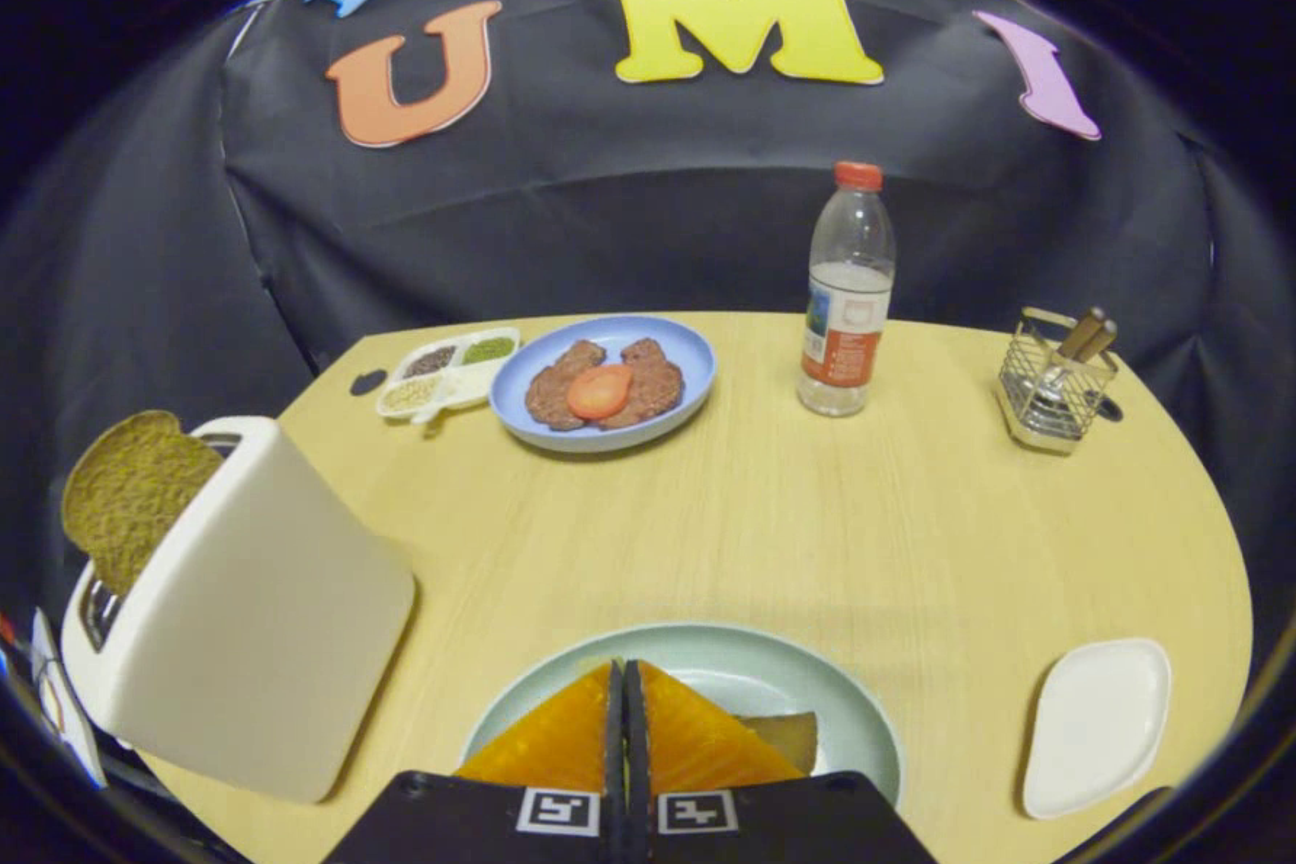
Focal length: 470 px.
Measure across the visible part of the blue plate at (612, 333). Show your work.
Real size ≈ 21.0 cm
Opposite edges: (494, 408), (714, 360)
Size in pixels = √((714 - 494)² + (408 - 360)²) = 225 px
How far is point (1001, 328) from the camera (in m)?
0.55
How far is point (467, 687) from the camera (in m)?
0.22
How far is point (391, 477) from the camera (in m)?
0.38
